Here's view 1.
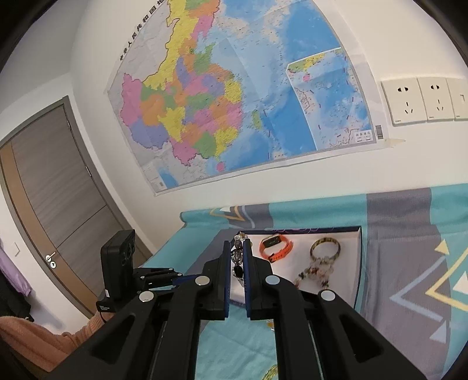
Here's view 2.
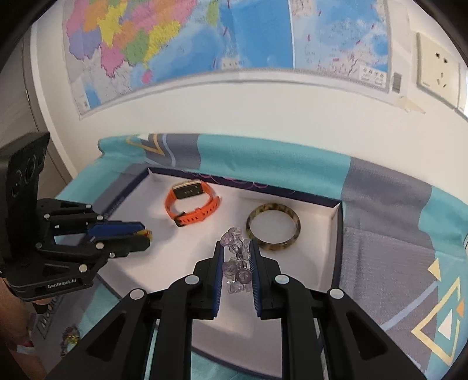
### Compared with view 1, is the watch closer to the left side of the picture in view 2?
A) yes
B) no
A)

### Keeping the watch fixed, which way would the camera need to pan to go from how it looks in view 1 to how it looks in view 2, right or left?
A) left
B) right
B)

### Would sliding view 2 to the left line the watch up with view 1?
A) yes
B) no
B)

